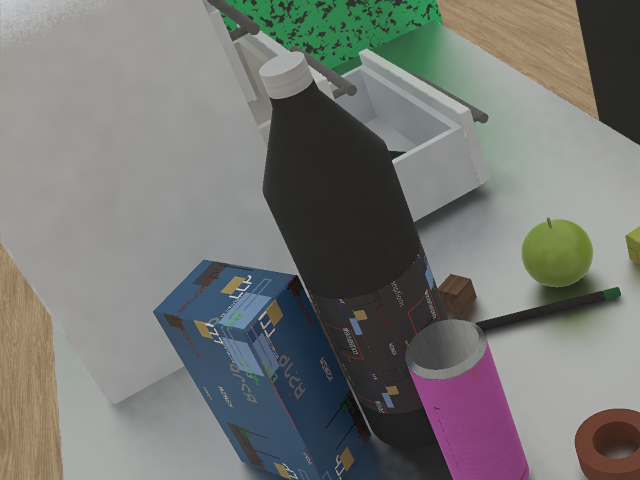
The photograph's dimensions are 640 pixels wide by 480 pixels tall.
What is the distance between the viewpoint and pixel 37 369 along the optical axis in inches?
96.87

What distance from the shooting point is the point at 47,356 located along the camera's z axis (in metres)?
2.496

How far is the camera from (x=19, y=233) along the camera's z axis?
29.55 inches

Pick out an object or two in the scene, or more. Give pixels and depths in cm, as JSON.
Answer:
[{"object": "bottle", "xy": [351, 245], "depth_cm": 57.6}, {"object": "box", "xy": [265, 369], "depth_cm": 60.3}]

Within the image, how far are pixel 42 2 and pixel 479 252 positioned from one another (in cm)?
44.4

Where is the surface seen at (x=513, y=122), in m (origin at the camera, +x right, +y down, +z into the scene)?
(0.221, -0.134, 1.018)

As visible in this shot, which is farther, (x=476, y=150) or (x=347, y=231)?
(x=476, y=150)

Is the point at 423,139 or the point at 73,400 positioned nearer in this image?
the point at 73,400

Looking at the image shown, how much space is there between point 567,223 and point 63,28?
439 millimetres

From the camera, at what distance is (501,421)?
57.9cm

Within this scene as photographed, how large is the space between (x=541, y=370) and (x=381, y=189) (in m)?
0.231

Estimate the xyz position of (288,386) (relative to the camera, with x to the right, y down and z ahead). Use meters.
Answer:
(-0.022, 0.102, 0.623)

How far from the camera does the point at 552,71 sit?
280.1cm

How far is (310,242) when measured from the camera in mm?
580

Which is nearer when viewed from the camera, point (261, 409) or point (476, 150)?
point (261, 409)

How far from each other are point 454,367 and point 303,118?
0.587 feet

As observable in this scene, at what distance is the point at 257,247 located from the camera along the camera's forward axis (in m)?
0.840

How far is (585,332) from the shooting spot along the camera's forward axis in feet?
2.357
